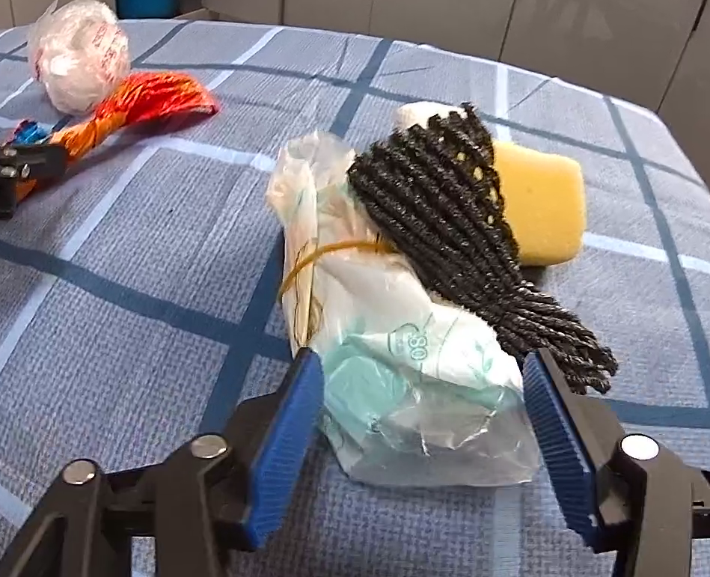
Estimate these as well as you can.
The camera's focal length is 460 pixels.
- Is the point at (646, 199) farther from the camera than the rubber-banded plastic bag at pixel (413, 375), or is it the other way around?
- the point at (646, 199)
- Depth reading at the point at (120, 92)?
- ~237 millimeters
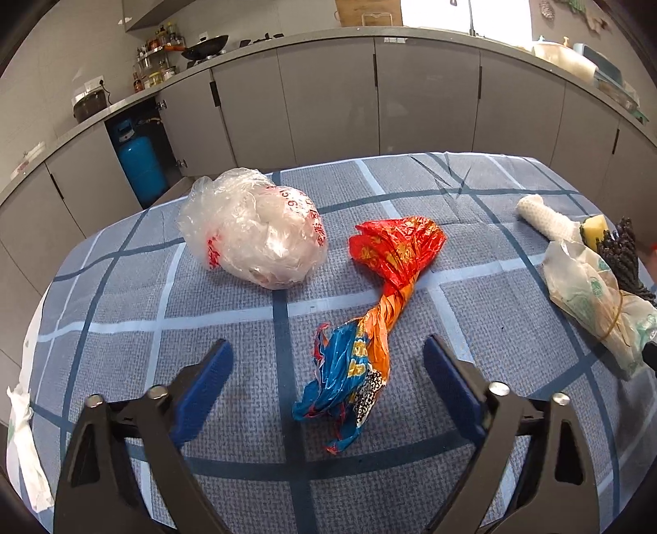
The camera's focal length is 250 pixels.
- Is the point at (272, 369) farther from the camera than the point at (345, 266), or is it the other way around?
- the point at (345, 266)
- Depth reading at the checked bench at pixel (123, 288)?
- ~200 millimeters
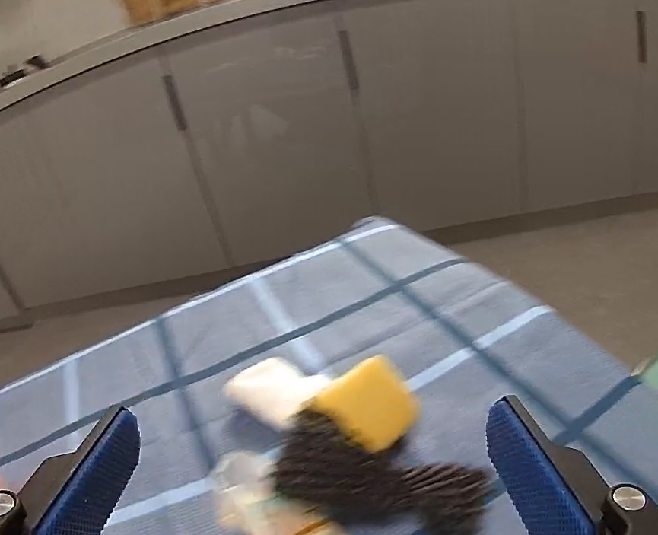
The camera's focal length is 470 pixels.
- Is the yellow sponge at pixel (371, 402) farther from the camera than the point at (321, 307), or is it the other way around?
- the point at (321, 307)
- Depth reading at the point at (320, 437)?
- ~224 millimeters
